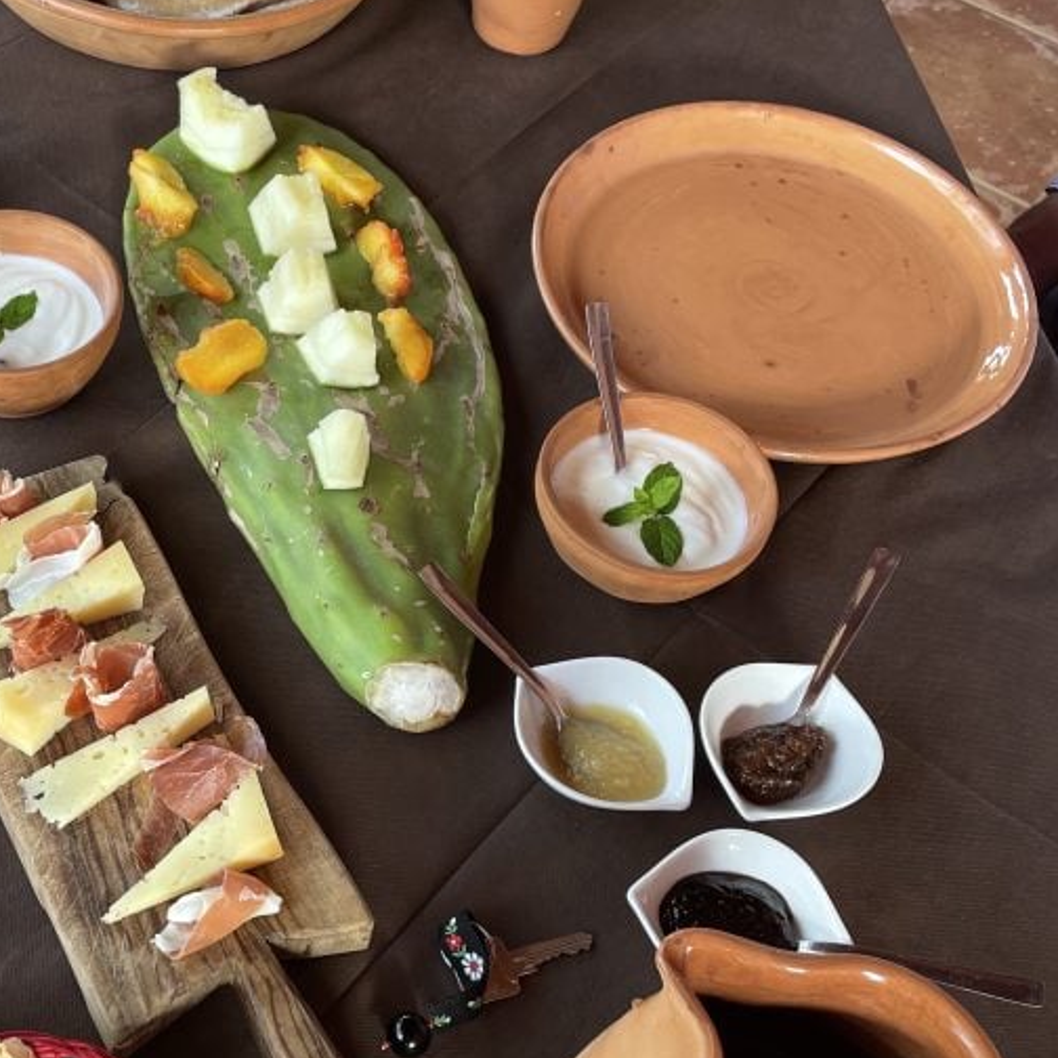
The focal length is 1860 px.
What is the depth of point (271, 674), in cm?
86.7
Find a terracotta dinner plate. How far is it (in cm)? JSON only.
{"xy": [788, 278], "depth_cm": 98.0}
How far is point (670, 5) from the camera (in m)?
1.124
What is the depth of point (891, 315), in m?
0.969
